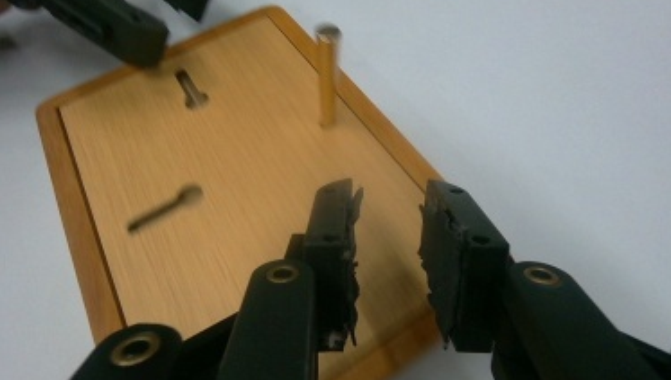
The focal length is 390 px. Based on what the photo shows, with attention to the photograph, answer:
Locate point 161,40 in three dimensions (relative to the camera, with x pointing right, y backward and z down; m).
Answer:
(-0.068, -0.154, -0.058)

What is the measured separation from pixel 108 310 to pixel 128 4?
0.110 meters

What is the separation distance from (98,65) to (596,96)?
254 millimetres

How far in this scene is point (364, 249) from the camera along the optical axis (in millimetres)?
126

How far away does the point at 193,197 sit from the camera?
5.59 inches

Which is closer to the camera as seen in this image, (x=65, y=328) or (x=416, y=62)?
(x=65, y=328)

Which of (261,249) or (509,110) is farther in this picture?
(509,110)

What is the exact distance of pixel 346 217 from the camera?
3.22 inches

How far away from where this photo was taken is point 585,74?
0.185 meters

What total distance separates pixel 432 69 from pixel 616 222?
0.348ft

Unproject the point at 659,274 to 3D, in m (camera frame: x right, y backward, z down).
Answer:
(0.114, -0.132, 0.030)

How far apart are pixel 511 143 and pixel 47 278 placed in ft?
0.640

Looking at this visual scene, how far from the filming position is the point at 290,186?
14.1 cm

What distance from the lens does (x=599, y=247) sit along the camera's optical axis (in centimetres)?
13.9

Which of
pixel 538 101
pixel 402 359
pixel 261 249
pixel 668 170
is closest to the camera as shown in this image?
pixel 402 359

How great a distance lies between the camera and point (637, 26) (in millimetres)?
199

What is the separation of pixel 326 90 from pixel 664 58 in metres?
0.173

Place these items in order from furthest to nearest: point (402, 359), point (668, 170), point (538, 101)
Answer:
point (538, 101) > point (668, 170) > point (402, 359)

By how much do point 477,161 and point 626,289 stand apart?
70 mm

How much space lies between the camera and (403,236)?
0.127 m

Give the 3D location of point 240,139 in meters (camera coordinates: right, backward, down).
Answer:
(-0.037, -0.155, -0.020)

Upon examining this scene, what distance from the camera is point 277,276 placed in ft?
0.225

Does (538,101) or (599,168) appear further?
(538,101)
